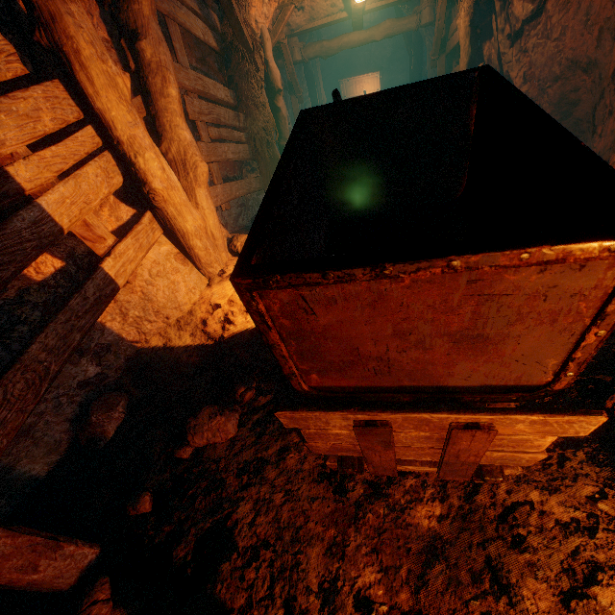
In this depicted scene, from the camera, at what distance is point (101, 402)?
2461 millimetres

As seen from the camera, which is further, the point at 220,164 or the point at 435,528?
the point at 220,164

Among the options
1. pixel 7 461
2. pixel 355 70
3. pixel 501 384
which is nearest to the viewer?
pixel 501 384

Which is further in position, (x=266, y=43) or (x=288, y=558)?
(x=266, y=43)

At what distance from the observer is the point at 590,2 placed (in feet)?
12.9

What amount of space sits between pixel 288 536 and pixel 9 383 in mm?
1705

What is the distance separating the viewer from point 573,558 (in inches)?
52.9

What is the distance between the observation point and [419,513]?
5.42 feet

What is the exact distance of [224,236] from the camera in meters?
3.75

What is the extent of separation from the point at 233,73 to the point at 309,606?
6.71 m

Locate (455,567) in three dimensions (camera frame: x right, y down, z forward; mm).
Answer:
(710, 1243, 1471)

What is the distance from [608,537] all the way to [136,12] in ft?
15.4

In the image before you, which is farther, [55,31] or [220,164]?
[220,164]

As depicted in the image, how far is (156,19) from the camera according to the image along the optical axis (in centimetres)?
275

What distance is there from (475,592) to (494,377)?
3.47 ft

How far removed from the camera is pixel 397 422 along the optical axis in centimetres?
123

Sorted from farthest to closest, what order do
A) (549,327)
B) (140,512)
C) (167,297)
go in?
(167,297)
(140,512)
(549,327)

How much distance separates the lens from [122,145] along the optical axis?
7.95 ft

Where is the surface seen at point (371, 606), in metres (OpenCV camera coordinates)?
(0.30, 1.40, 1.44)

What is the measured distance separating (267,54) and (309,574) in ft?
28.4

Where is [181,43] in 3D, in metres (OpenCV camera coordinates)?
(-1.54, -3.22, 3.75)

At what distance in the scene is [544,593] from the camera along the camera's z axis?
1295mm

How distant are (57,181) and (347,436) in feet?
8.17
